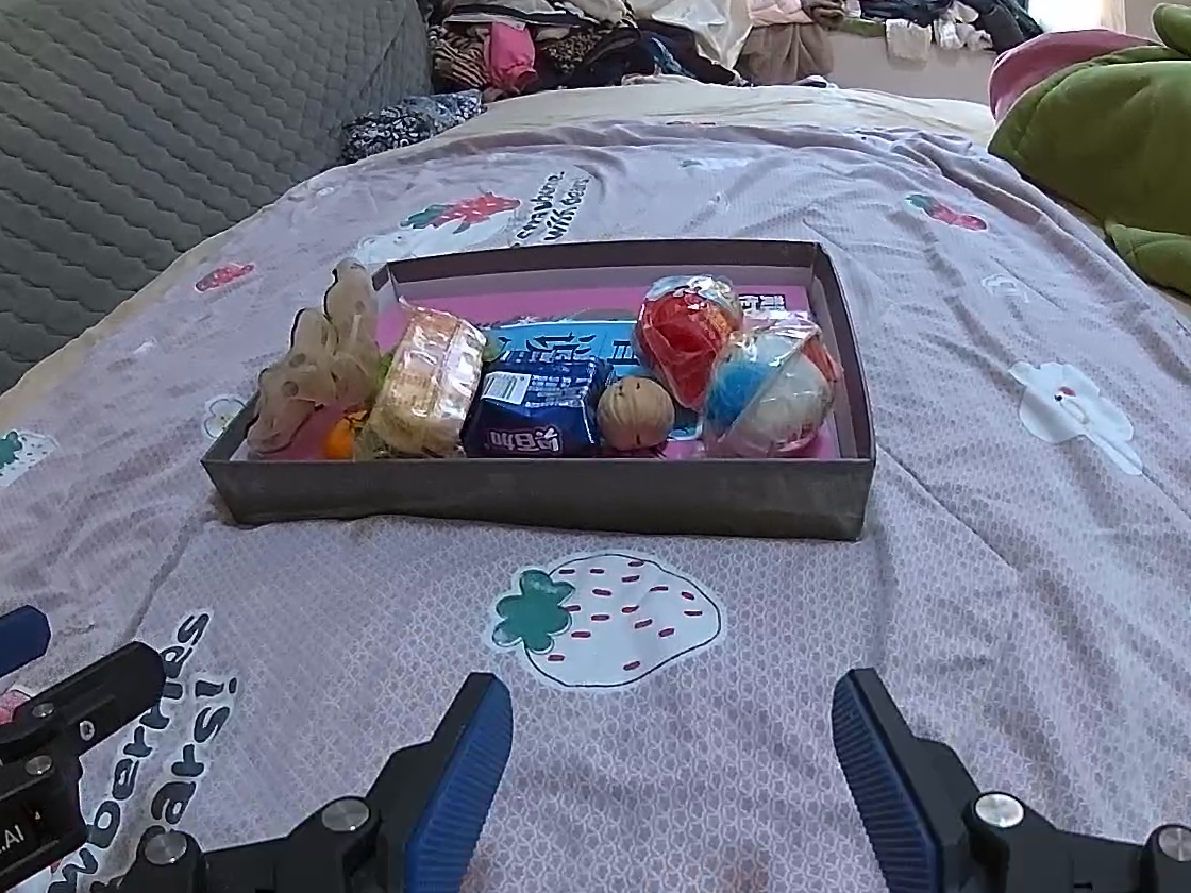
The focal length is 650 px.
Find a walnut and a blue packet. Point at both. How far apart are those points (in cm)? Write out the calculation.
Walnut: pixel (636, 415), depth ≈ 26.2 cm
Blue packet: pixel (533, 420), depth ≈ 26.2 cm
Offset in the image plane ≈ 4.3 cm
Depth offset = 26.2 − 26.2 = 0.0 cm
Straight-line distance = √(offset in the image plane² + depth offset²) = √(4.3² + 0.0²) = 4.3 cm
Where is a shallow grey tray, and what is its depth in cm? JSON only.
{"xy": [533, 501], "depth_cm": 24.0}
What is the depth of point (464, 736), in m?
0.095
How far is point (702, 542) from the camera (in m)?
0.236
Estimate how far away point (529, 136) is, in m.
0.774
